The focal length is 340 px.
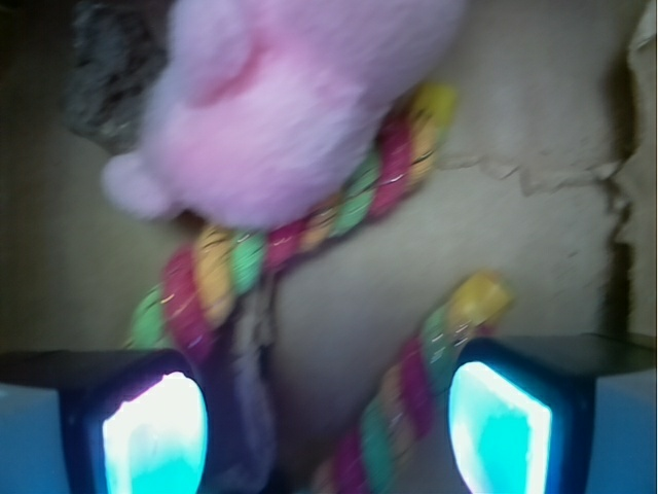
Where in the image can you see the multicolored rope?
[298, 236]

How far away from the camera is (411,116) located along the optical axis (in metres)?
0.084

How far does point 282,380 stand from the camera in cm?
8.7

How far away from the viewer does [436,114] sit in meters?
0.085

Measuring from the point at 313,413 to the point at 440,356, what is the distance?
35mm

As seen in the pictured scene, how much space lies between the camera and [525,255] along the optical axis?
89mm

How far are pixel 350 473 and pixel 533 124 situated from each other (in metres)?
0.106

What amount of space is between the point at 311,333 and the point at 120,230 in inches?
2.28

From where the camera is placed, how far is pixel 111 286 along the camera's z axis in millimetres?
89

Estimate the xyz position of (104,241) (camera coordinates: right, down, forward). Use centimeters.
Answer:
(-5.6, -0.3, 9.0)

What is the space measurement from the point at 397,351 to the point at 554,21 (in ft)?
0.366

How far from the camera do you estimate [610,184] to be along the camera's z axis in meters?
0.090

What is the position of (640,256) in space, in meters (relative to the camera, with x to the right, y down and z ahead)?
(0.094, 0.002, 0.088)

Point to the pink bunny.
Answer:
(298, 102)

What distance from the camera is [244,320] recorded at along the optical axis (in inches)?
3.19

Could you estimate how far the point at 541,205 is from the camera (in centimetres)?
9.0
